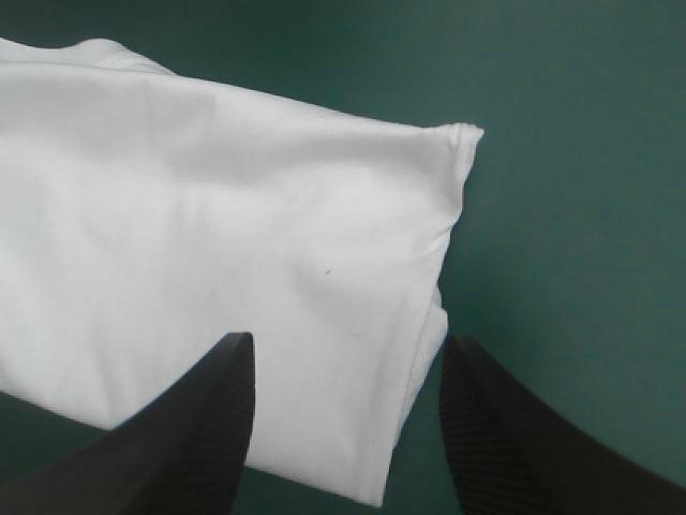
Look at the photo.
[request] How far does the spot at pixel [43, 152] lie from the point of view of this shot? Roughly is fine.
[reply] 11 inches
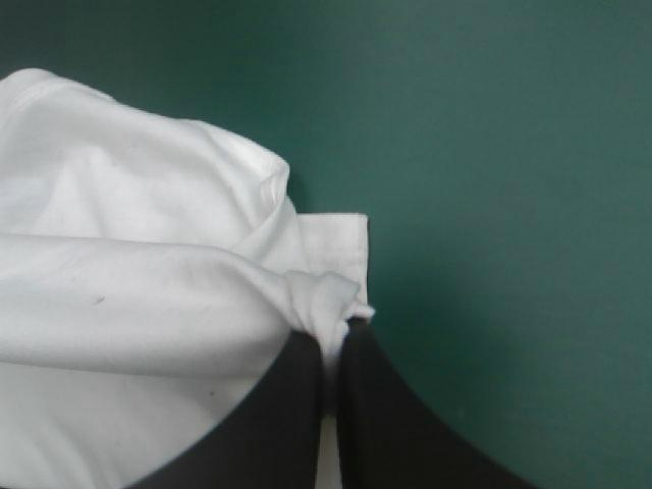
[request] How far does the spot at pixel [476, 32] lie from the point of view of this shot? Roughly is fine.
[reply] 9 inches
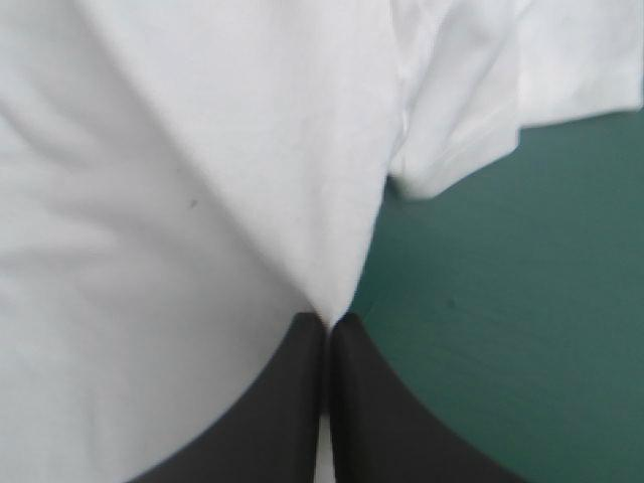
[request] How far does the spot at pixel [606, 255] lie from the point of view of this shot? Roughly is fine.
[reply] 9 inches
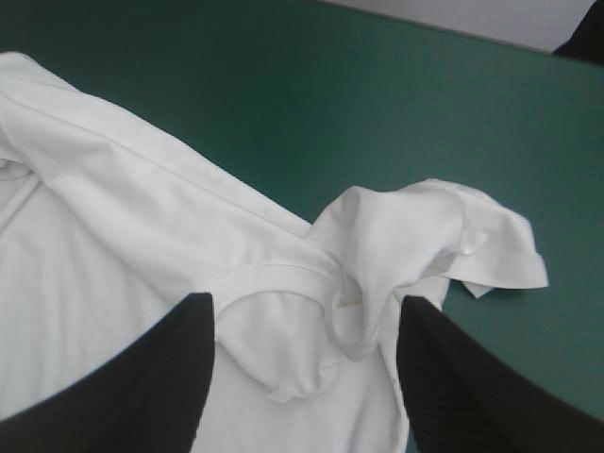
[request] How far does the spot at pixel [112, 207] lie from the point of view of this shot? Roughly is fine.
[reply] 15 inches
